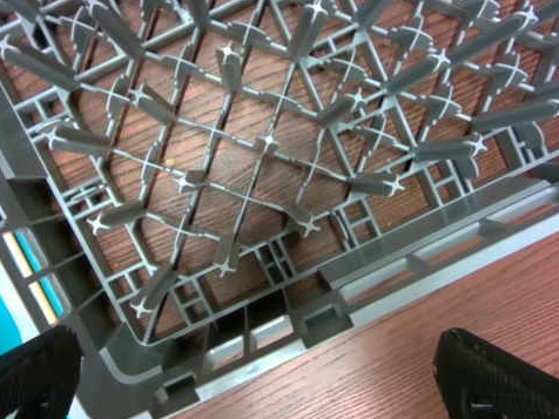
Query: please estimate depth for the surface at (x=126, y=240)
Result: 28.8 cm
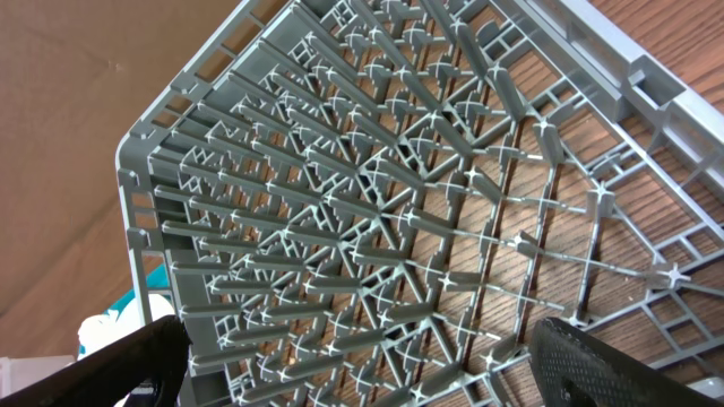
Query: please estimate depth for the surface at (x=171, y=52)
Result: 48.5 cm
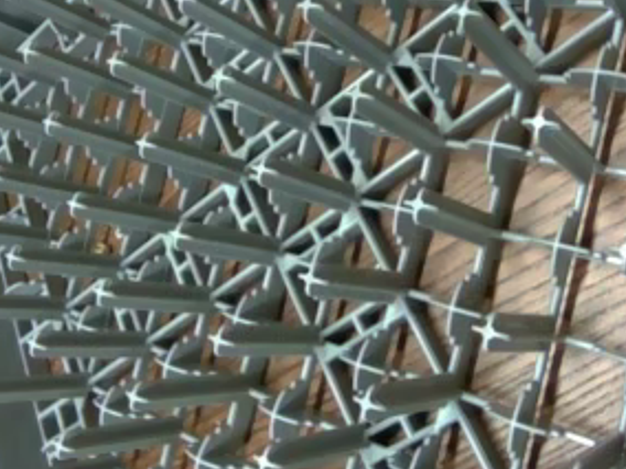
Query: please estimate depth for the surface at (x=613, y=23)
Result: 30.5 cm
